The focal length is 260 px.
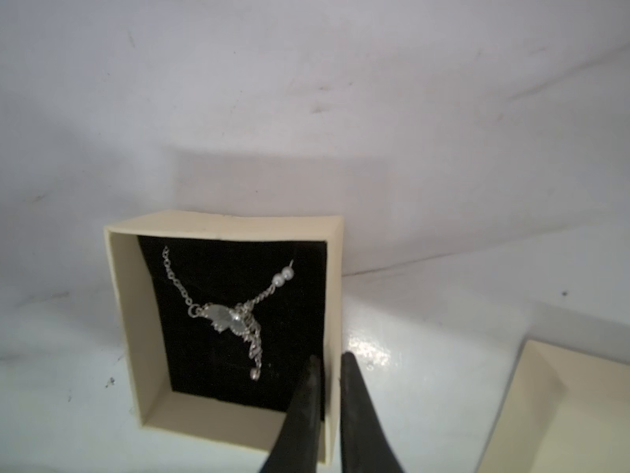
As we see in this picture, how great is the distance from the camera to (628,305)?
0.321 feet

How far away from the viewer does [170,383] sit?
0.419ft

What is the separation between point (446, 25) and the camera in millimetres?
93

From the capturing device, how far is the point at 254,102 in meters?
0.113

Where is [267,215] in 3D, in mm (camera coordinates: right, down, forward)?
(-22, -9, 122)

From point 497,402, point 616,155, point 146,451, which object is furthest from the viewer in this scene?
point 146,451

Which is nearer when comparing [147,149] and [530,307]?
[530,307]

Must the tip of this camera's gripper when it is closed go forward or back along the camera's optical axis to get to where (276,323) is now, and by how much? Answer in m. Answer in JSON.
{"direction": "forward", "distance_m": 0.021}

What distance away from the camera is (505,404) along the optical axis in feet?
0.378

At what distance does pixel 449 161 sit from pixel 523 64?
39 mm

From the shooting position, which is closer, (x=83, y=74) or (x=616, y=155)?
(x=616, y=155)

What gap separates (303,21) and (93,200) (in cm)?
13.2

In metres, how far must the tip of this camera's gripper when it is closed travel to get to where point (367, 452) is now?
0.038

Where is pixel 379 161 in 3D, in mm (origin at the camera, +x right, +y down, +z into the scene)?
(27, -29, 107)

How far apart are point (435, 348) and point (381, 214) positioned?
6.2cm

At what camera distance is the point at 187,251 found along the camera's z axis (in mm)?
116

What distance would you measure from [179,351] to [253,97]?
4.37 inches

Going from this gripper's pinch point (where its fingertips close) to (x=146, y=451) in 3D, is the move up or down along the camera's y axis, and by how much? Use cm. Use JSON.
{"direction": "down", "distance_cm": 7.5}

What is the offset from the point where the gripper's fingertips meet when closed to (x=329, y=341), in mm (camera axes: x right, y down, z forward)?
(1, -13, -1)

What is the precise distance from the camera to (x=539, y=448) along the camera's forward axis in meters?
0.103

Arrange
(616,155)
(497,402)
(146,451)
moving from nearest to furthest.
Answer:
(616,155)
(497,402)
(146,451)

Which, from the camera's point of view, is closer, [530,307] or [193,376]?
[530,307]

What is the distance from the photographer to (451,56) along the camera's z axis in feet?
0.311

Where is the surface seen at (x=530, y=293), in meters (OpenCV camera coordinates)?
(0.088, 0.022, 0.105)

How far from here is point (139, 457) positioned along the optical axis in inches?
6.81

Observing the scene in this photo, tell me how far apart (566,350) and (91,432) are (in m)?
0.264

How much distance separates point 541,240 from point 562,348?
0.044m
